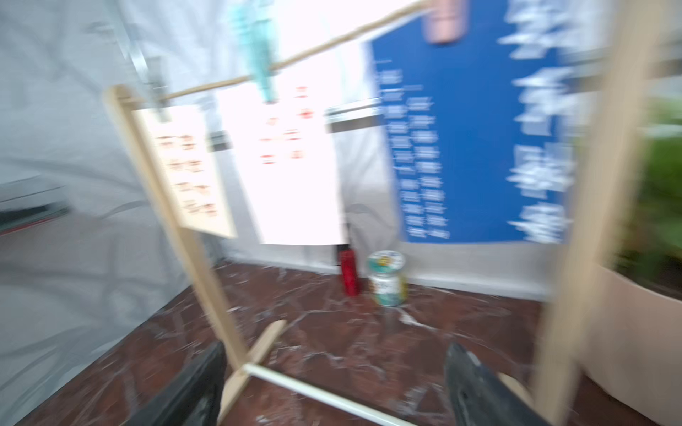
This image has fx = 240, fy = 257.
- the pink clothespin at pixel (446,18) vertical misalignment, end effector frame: Up by 11.7 cm
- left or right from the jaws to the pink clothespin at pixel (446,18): Right
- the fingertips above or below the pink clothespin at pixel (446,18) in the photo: Below
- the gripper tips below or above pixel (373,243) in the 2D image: Below
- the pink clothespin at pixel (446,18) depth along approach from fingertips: 9.1 cm
